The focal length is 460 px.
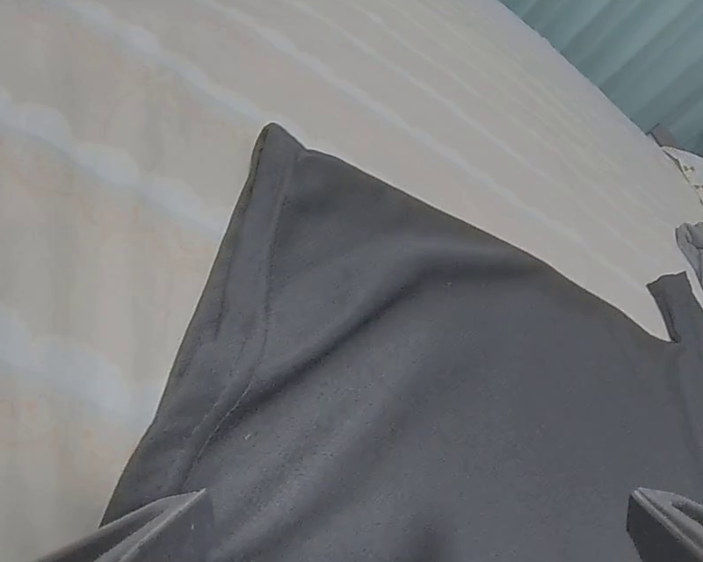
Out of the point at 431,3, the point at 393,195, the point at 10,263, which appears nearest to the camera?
the point at 10,263

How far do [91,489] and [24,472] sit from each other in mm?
18

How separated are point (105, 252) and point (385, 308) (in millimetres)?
106

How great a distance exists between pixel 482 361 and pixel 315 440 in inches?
3.72

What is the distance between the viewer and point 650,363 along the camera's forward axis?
0.298 meters

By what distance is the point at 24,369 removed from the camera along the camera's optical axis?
0.371ft

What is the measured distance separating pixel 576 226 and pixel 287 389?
33.1cm

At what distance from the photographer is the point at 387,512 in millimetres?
138

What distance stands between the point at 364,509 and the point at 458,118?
1.049ft

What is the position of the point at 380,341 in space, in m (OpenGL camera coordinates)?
(0.011, -0.023, -0.177)

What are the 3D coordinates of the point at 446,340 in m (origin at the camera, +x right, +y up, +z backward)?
(0.041, -0.026, -0.196)

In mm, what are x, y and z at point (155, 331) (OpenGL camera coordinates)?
(-62, -16, -141)

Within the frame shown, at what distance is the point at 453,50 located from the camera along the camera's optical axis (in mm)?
487

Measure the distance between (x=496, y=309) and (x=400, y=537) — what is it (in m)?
0.130

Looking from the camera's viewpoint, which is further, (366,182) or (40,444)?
(366,182)

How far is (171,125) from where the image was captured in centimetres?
19.2

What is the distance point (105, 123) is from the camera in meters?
0.173

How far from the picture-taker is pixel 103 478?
0.110 metres

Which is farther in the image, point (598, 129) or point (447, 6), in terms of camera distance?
point (598, 129)

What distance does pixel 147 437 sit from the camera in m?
0.121

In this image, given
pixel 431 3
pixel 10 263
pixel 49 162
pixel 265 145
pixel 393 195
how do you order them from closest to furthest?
pixel 10 263 → pixel 49 162 → pixel 265 145 → pixel 393 195 → pixel 431 3

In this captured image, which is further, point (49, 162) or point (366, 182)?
point (366, 182)

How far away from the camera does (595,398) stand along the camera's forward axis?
233mm
